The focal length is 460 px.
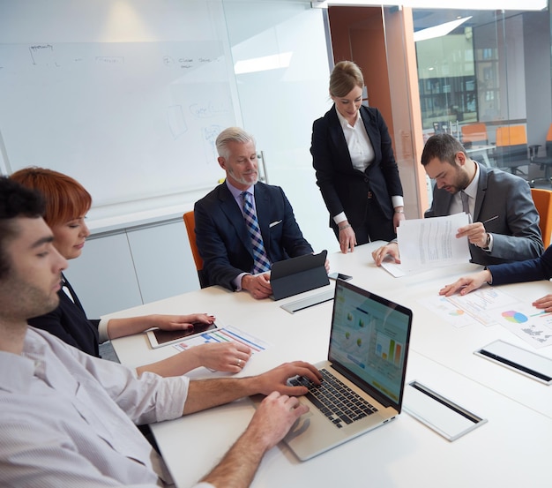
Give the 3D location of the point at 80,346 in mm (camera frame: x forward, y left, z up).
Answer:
(1491, 637, -334)

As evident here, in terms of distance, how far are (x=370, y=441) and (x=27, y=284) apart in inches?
29.3

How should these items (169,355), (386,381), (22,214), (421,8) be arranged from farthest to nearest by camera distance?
(421,8), (169,355), (386,381), (22,214)

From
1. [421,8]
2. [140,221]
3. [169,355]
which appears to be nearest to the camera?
[169,355]

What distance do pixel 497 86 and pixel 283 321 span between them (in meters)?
4.17

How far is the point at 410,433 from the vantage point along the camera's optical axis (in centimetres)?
98

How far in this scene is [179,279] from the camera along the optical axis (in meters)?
3.79

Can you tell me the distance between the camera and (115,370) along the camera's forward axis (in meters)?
1.20

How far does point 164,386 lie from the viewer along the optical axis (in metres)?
1.19

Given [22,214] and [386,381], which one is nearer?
[22,214]

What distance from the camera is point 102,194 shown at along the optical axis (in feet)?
11.9

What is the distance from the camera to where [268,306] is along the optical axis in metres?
1.83

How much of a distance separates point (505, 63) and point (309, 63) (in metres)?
2.03

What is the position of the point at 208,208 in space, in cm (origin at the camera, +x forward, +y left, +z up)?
(229, 34, 18)

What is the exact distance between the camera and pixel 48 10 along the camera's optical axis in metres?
3.26

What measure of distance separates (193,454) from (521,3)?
5304 millimetres

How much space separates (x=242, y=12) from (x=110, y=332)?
3.16 metres

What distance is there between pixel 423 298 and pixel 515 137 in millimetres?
3888

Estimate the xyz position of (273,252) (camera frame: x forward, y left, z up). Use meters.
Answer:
(2.42, 0.01, -0.05)

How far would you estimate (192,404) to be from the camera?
1.17 meters

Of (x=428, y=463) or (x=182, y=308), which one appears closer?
(x=428, y=463)

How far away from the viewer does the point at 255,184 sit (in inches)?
94.6

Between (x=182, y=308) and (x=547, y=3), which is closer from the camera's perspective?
(x=182, y=308)
